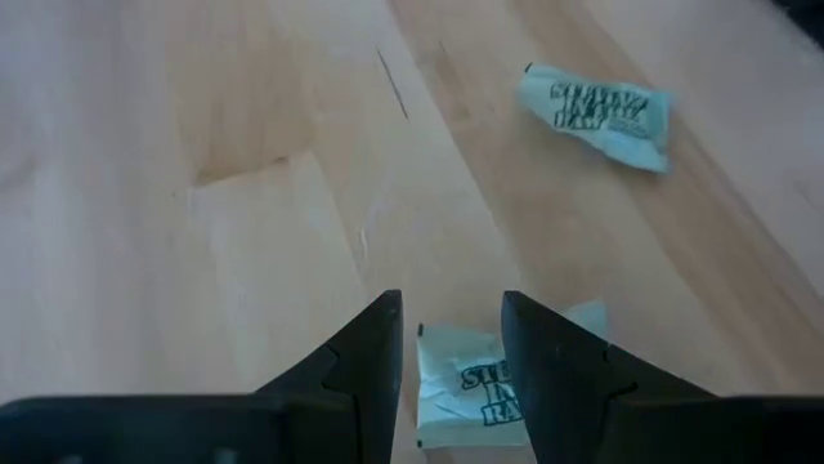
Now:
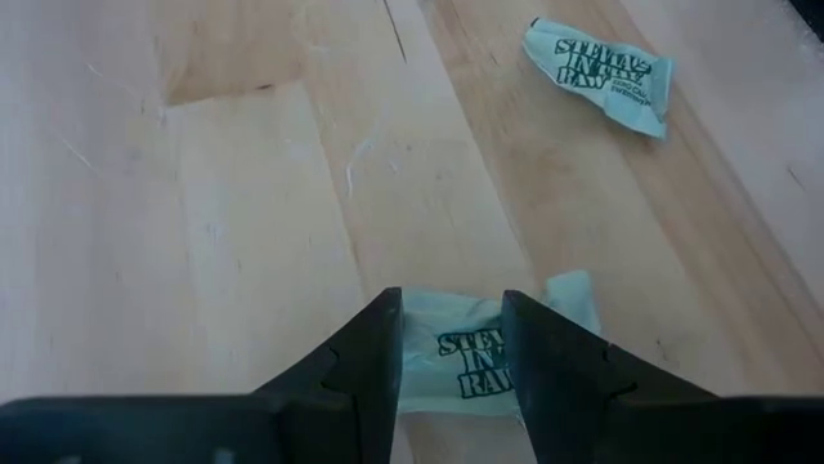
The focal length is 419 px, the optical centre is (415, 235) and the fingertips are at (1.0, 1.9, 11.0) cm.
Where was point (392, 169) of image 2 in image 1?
[402, 226]
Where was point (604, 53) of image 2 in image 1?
[599, 93]
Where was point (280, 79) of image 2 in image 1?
[293, 150]
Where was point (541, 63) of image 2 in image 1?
[538, 110]
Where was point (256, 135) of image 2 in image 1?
[276, 206]
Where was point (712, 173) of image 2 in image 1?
[719, 199]
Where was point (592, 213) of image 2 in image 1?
[600, 250]
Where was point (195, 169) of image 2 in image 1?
[223, 244]
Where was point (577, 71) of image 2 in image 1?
[573, 114]
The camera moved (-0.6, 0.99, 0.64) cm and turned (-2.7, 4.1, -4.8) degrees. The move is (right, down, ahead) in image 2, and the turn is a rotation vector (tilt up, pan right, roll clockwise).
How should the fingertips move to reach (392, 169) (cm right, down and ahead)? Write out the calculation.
Same point in image 1: (402, 226)
Lens distortion: small
With the camera's turn undone = (402, 226) rotated by (2.7, -4.1, 4.8) degrees = (373, 204)
Parallax in y = 204 − 169 = 35 px
Pixels from centre = 204 − 235 = -31 px
Depth = (focal length × move down − pixels from centre × move ahead) ÷ parallax = (419 × 0.99 − (-31) × 0.64) ÷ 35 = (414.81 − (-19.84)) ÷ 35 = 434.65 ÷ 35 = 12.4 cm
Right of the camera = (x − centre x) × depth ÷ focal length = (392 − 415) × 12.4 ÷ 419 = -0.7 cm
Down from the camera = (y − centre y) × depth ÷ focal length = (169 − 235) × 12.4 ÷ 419 = -2.0 cm
Offset = (right, down, depth) − fingertips = (-0.7, -2.0, 12.4) − (1.0, 1.9, 11.0) = (-1.7, -3.9, 1.4) cm
Is that point where the fingertips would close? no
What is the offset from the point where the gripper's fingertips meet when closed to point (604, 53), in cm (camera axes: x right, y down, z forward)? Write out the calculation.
Same point in image 1: (599, 93)
Lens distortion: small
With the camera's turn undone = (599, 93) rotated by (2.7, -4.1, 4.8) degrees = (579, 90)
Parallax in y = 90 − 53 = 37 px
Pixels from centre = 90 − 235 = -145 px
Depth = (focal length × move down − pixels from centre × move ahead) ÷ parallax = (419 × 0.99 − (-145) × 0.64) ÷ 37 = (414.81 − (-92.8)) ÷ 37 = 507.61 ÷ 37 = 13.7 cm
Right of the camera = (x − centre x) × depth ÷ focal length = (604 − 415) × 13.7 ÷ 419 = 6.2 cm
Down from the camera = (y − centre y) × depth ÷ focal length = (53 − 235) × 13.7 ÷ 419 = -6.0 cm
Offset = (right, down, depth) − fingertips = (6.2, -6.0, 13.7) − (1.0, 1.9, 11.0) = (5.2, -7.9, 2.7) cm
Is that point where the fingertips would close? no
